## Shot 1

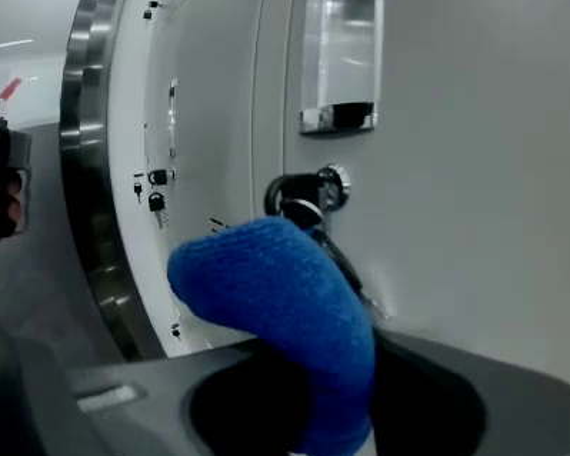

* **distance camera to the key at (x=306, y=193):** 10.2 centimeters.
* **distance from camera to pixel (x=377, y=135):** 7.7 centimeters.
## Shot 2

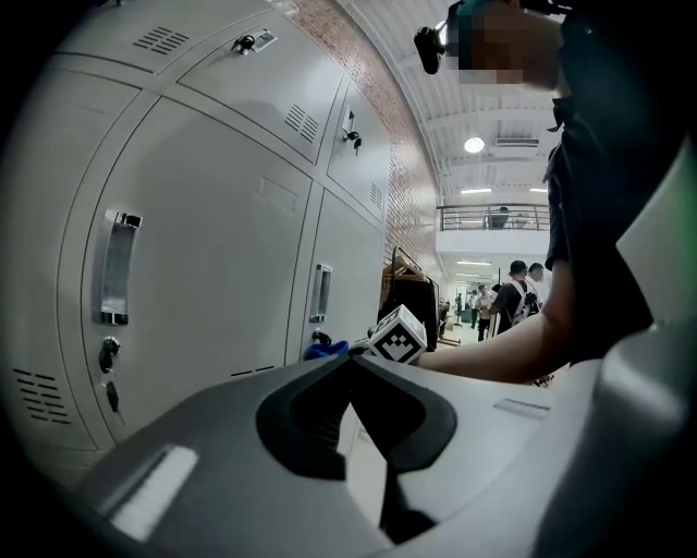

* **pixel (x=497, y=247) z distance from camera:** 341.2 centimeters.
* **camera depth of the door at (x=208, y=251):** 14.9 centimeters.
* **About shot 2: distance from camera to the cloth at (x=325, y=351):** 27.5 centimeters.
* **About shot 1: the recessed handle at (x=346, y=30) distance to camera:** 7.4 centimeters.
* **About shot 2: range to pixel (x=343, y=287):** 35.3 centimeters.
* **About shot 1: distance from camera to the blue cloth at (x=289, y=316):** 7.3 centimeters.
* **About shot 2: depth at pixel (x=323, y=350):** 27.7 centimeters.
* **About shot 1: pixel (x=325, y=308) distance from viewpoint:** 7.1 centimeters.
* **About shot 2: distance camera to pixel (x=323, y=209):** 29.4 centimeters.
